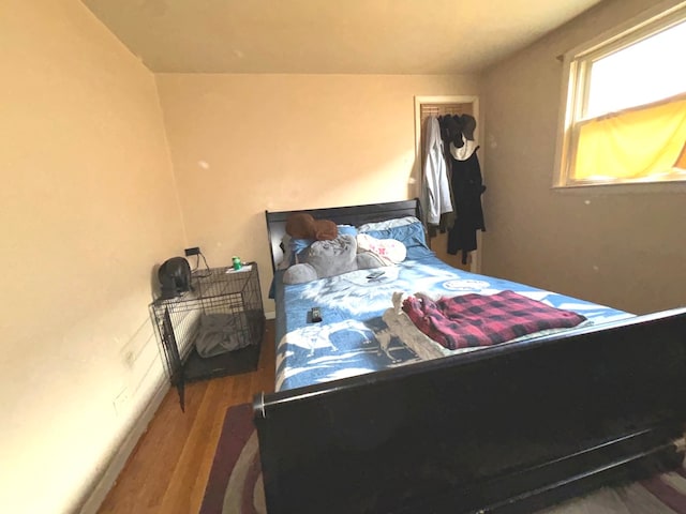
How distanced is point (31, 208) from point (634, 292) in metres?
3.24

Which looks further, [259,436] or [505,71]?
[505,71]

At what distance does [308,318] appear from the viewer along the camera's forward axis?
1542mm

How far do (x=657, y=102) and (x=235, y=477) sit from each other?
3010mm

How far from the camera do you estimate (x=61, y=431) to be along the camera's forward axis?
116 cm

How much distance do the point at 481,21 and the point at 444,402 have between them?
2.44 metres

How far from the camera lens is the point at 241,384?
6.60 feet

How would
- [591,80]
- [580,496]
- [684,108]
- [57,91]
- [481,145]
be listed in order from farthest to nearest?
[481,145] → [591,80] → [684,108] → [57,91] → [580,496]

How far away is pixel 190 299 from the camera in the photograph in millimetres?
2320

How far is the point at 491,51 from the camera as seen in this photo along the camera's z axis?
249 centimetres

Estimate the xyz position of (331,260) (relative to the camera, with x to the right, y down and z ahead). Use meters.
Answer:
(-0.09, 0.03, 2.29)

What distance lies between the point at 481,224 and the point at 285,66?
2376 millimetres

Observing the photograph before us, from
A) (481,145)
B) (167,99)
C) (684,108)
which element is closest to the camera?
(684,108)

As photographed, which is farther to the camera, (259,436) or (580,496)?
(580,496)

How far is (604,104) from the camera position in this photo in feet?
6.76

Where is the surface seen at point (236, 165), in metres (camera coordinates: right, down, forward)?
(-0.99, -0.85, 2.71)

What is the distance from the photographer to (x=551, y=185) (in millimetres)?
2406

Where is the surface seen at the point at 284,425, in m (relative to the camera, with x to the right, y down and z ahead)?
(-0.15, 0.42, 0.73)

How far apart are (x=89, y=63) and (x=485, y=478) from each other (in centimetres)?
261

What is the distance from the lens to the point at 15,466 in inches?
37.6

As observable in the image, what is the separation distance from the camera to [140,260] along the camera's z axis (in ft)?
6.29

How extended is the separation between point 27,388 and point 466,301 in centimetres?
173

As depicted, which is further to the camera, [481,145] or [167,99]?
[481,145]
